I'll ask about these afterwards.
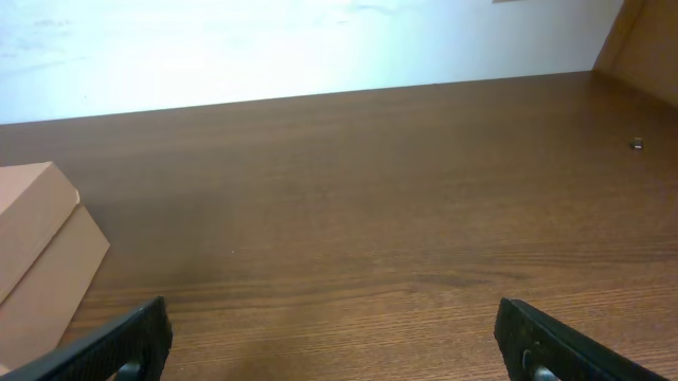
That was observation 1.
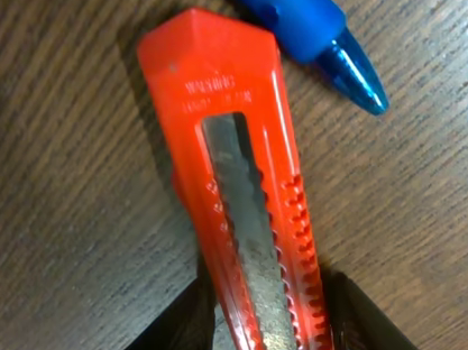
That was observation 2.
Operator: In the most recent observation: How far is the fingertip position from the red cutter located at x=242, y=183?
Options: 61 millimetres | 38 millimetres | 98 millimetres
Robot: 38 millimetres
